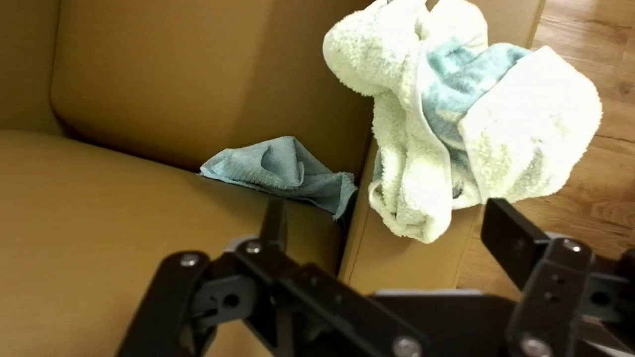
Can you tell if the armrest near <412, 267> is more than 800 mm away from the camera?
no
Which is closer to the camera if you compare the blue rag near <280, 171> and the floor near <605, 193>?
blue rag
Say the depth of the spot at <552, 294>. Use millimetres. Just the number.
87
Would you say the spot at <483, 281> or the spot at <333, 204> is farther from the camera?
spot at <483, 281>
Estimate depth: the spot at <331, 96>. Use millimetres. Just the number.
559
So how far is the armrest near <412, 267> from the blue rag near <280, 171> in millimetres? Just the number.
278
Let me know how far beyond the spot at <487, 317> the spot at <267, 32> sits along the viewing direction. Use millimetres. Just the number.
469
